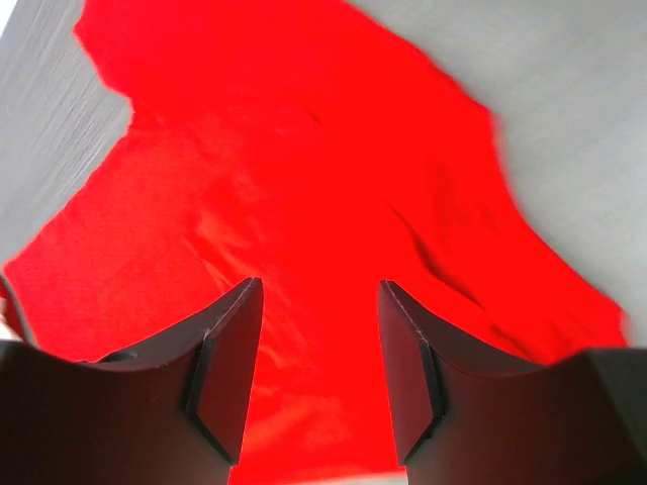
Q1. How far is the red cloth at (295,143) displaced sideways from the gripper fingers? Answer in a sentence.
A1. Centering the tool tip on the red cloth calls for a sideways translation of 1.9 centimetres left.

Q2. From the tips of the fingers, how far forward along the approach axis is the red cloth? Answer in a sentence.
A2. The remaining forward travel before the fingers are even with the red cloth is 15.5 centimetres.

